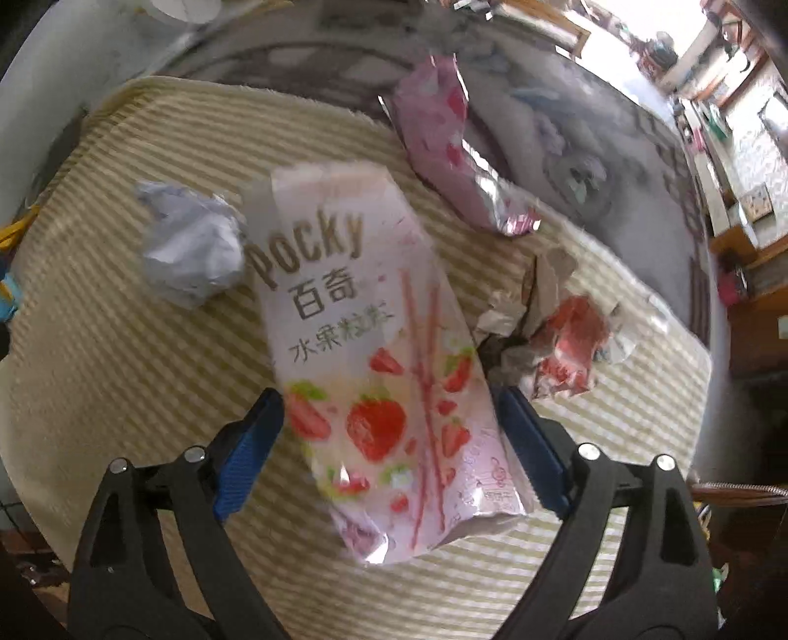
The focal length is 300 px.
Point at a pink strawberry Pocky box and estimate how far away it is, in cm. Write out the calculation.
Pixel: (374, 344)
Edges: (282, 396), (464, 320)
Span in the image = √((464 − 282)² + (396 − 320)²) = 197 px
True span ≈ 7.0 cm
Distance = focal length × true span ÷ span in the image = 300 × 7.0 ÷ 197 = 10.7 cm
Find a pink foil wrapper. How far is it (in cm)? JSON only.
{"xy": [453, 147], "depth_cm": 13.7}
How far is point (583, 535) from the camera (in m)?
0.040
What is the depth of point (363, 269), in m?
0.102
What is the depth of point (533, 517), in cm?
12.6
